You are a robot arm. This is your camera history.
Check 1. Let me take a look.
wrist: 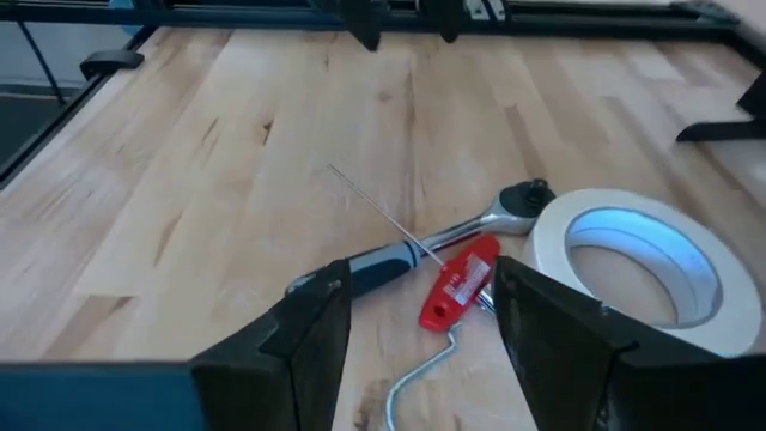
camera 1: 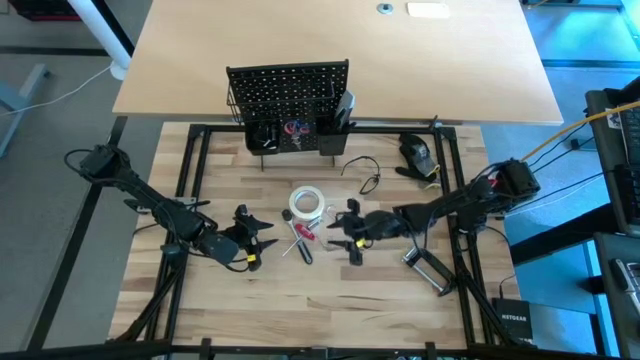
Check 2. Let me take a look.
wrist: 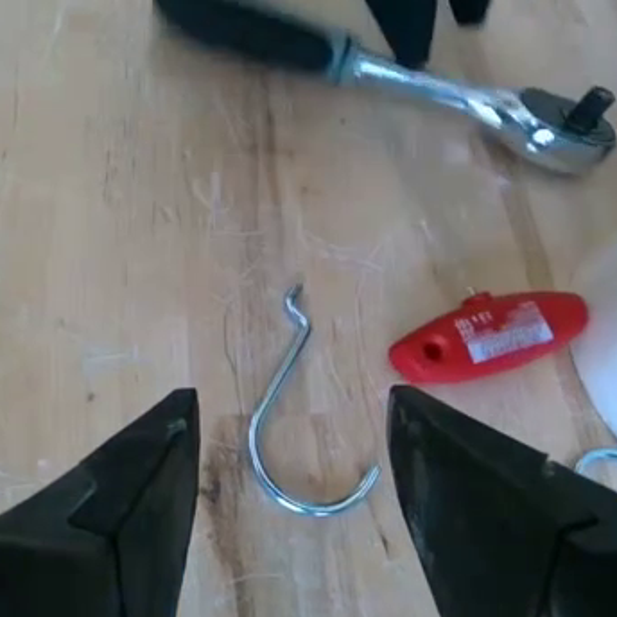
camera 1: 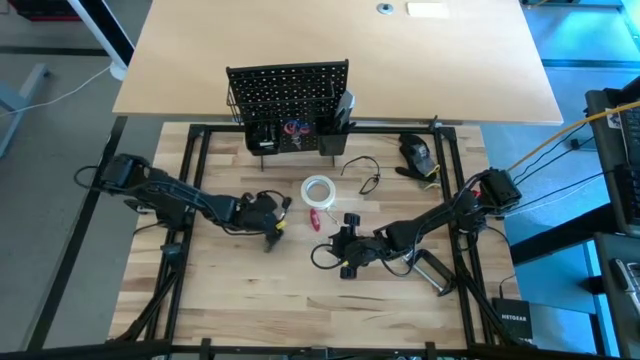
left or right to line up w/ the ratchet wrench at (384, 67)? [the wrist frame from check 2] right
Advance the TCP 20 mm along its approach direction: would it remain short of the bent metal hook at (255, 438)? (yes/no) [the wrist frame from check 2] Yes
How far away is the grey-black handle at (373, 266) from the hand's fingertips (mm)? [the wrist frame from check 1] 120
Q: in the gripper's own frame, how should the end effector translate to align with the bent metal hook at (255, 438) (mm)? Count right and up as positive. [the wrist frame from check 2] -5, -38
